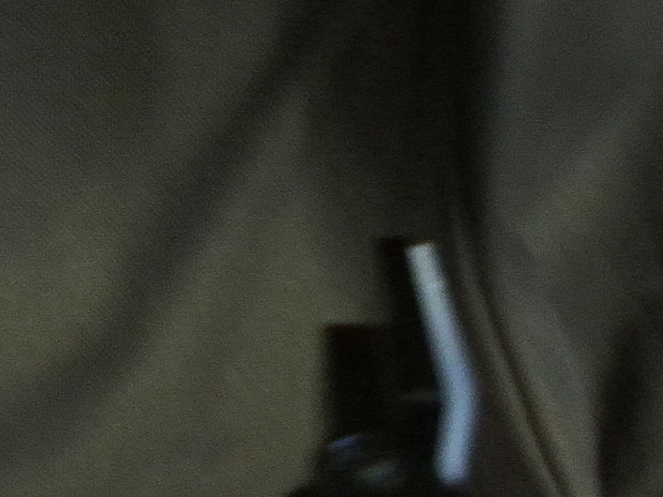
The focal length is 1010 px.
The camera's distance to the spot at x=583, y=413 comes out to 9.0 inches.
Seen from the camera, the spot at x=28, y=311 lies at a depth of 7.8 inches.
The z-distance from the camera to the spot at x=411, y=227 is 8.4 inches.
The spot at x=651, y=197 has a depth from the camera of 8.9 inches.
